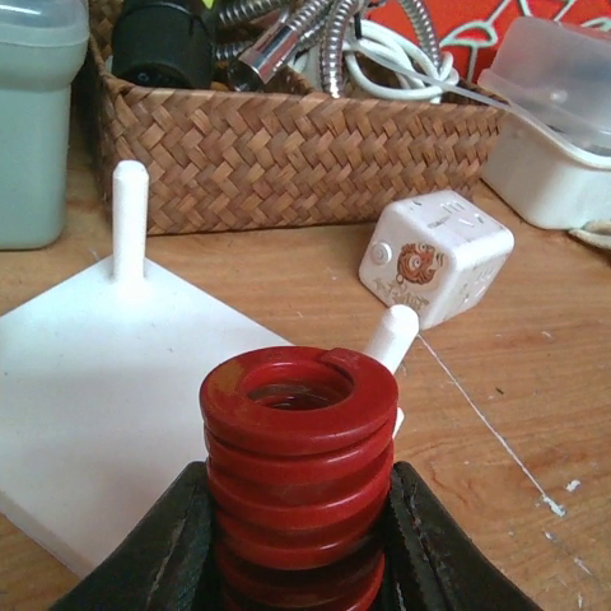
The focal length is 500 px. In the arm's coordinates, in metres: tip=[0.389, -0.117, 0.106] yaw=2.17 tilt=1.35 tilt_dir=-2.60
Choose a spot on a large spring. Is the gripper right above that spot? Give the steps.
Large spring: pixel (301, 439)
Where the gripper would land: (301, 486)
Error right in the image ≈ -0.008 m
Error up in the image ≈ -0.013 m (measured parallel to the ground, though from here the point appears above the landing spot)
Image right, in the arm's axes = (cos(yaw), sin(yaw)) = (cos(2.17), sin(2.17)) = (-0.564, 0.826)
Image up, in the arm's axes = (-sin(yaw), cos(yaw)) = (-0.826, -0.564)
Move = error right × image right + error up × image up = -0.008 × (-0.564, 0.826) + (-0.013) × (-0.826, -0.564) = (0.015, 0.001) m
New position = tip + move = (0.389, -0.117) + (0.015, 0.001) = (0.404, -0.116) m
Length of the move = √(0.015² + 0.001²) = 0.015 m
Lined up (within 0.02 m)? 0.015 < 0.02, so yes
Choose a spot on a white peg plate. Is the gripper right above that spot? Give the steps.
White peg plate: pixel (111, 369)
Where the gripper would land: (301, 486)
Error right in the image ≈ -0.060 m
Error up in the image ≈ 0.084 m
Image right, in the arm's axes = (cos(yaw), sin(yaw)) = (cos(2.17), sin(2.17)) = (-0.564, 0.826)
Image up, in the arm's axes = (-sin(yaw), cos(yaw)) = (-0.826, -0.564)
Move = error right × image right + error up × image up = -0.060 × (-0.564, 0.826) + 0.084 × (-0.826, -0.564) = (-0.036, -0.097) m
New position = tip + move = (0.389, -0.117) + (-0.036, -0.097) = (0.353, -0.214) m
Length of the move = √((-0.036)² + (-0.097)²) = 0.103 m
Lined up (within 0.02 m)? 0.103 ≥ 0.02, so no
